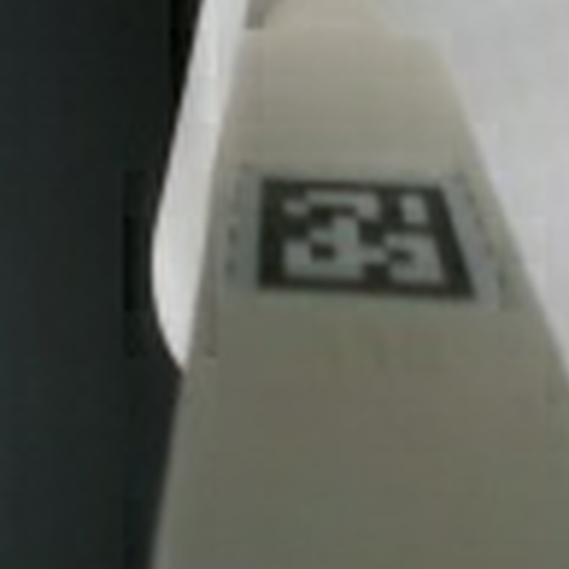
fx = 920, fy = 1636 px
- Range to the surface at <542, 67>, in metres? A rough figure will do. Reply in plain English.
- About 0.17 m.
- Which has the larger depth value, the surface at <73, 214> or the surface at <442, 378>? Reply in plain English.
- That would be the surface at <73, 214>.
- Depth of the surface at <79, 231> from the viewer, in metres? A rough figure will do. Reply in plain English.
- Looks like 0.18 m.
